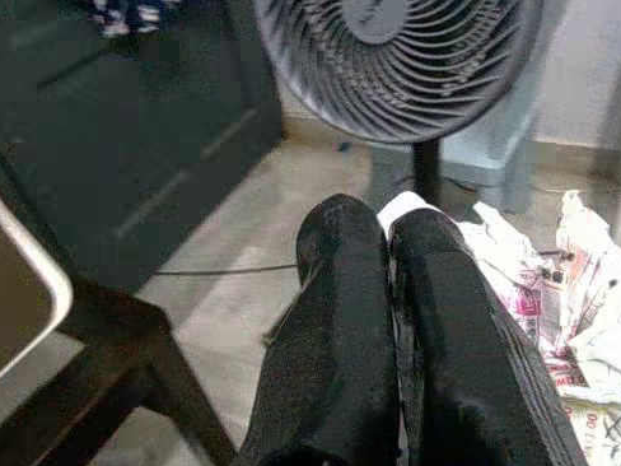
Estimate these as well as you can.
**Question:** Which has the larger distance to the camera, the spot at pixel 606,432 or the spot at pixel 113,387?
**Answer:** spot at pixel 113,387

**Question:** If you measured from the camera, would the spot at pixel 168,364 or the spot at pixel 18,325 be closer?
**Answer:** spot at pixel 18,325

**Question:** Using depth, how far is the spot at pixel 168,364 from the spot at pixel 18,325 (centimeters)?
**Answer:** 18.8

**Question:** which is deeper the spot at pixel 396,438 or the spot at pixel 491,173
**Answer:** spot at pixel 491,173

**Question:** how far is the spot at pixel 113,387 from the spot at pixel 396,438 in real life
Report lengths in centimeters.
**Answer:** 49.3

